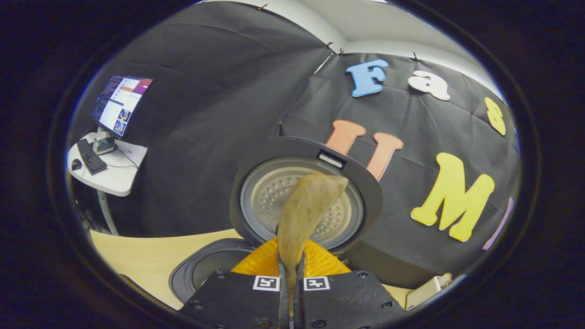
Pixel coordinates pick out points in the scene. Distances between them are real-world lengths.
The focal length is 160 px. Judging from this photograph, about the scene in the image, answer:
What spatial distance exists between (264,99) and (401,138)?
690mm

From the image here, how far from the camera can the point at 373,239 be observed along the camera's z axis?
17.24 inches

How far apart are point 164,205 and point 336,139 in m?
1.030

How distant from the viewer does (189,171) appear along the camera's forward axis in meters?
0.671

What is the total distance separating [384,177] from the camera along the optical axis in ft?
1.637

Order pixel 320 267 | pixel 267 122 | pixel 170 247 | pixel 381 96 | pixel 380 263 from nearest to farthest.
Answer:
pixel 320 267 < pixel 170 247 < pixel 380 263 < pixel 381 96 < pixel 267 122

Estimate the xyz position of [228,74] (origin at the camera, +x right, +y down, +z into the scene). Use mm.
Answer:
(-328, -556, 648)

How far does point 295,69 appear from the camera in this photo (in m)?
0.795

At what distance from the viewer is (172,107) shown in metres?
0.661

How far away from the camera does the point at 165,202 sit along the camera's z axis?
0.662 metres

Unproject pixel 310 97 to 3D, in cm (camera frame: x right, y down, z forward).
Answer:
(10.2, -42.8, 79.5)

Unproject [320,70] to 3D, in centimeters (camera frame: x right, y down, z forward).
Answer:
(18.5, -70.5, 83.5)

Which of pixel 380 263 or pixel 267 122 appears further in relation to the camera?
pixel 267 122

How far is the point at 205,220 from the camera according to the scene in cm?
73.3

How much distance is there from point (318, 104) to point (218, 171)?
0.644m

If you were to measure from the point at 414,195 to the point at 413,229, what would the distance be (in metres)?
0.139

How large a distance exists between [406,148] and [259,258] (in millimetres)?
627

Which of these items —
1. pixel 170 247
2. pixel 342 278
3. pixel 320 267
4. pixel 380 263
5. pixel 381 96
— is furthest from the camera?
pixel 381 96

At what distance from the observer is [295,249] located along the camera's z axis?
0.088 m

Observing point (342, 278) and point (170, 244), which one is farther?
point (170, 244)

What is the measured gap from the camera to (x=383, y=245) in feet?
1.341

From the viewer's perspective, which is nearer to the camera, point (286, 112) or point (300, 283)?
point (300, 283)

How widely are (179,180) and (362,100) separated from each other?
1.041m
